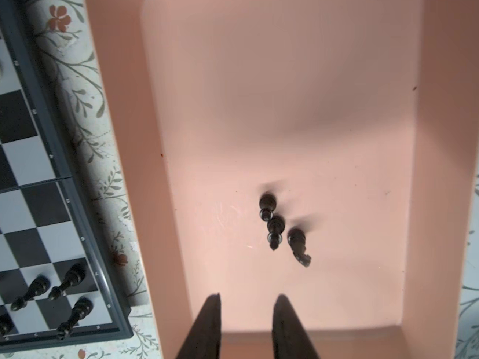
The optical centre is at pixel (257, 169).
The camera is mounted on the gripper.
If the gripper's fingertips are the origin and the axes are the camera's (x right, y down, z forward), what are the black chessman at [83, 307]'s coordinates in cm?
(-12.1, 4.7, 8.9)
